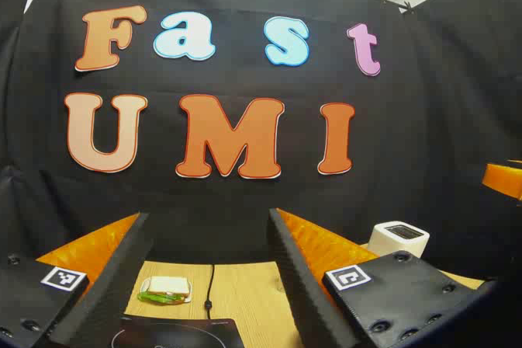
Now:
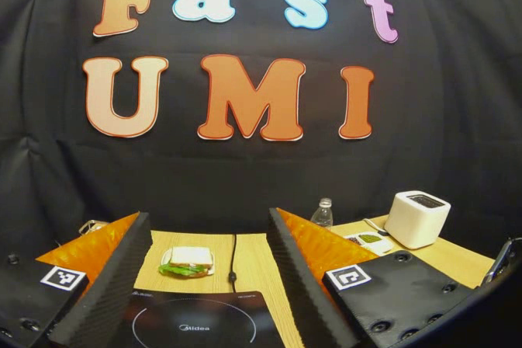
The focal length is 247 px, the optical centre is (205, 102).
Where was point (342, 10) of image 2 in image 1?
[324, 44]
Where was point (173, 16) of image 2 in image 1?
[154, 53]
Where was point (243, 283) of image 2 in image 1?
[218, 310]
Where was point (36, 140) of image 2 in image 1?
[20, 168]
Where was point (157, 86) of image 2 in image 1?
[136, 124]
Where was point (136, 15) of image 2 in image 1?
[117, 50]
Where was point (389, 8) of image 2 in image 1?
[373, 40]
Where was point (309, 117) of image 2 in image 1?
[287, 155]
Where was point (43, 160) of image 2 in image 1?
[26, 188]
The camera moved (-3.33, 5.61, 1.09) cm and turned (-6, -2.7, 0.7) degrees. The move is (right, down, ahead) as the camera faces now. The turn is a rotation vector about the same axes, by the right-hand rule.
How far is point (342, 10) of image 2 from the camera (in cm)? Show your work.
In image 1: (324, 44)
Lens distortion: too large to triangulate
Depth ≈ 76.4 cm
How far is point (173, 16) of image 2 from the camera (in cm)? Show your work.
In image 1: (154, 53)
Lens distortion: too large to triangulate
Depth ≈ 80.1 cm
